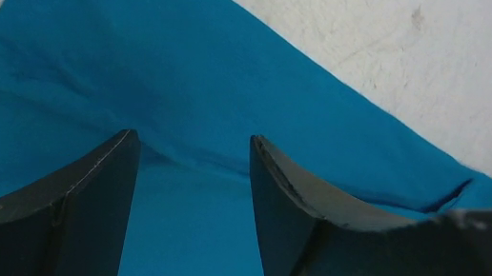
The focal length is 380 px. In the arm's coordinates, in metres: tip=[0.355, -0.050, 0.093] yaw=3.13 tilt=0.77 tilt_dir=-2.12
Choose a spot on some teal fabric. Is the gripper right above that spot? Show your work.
Teal fabric: pixel (110, 38)
Where the gripper would land: (136, 98)
Offset right in the picture ≈ -0.014 m
Offset up in the picture ≈ 0.036 m
Picture right, in the arm's axes = (cos(yaw), sin(yaw)) = (cos(3.13), sin(3.13)) = (-1.000, 0.012)
Picture up, in the arm's axes = (-sin(yaw), cos(yaw)) = (-0.012, -1.000)
Move = offset right × picture right + offset up × picture up = -0.014 × (-1.000, 0.012) + 0.036 × (-0.012, -1.000) = (0.014, -0.036) m
New position = tip + move = (0.355, -0.050) + (0.014, -0.036) = (0.369, -0.086) m
Length of the move = √(0.014² + (-0.036)²) = 0.039 m
Lined up (within 0.02 m)? 0.039 ≥ 0.02, so no
